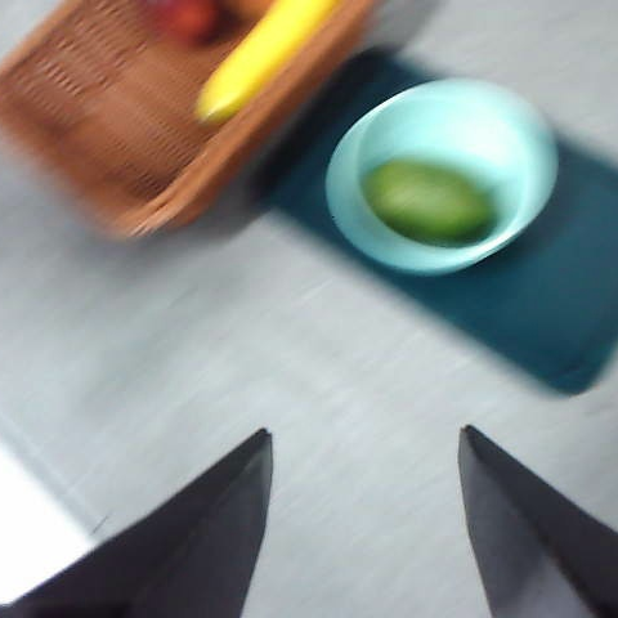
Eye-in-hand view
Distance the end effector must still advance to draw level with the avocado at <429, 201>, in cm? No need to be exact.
24

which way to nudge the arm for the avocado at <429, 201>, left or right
right

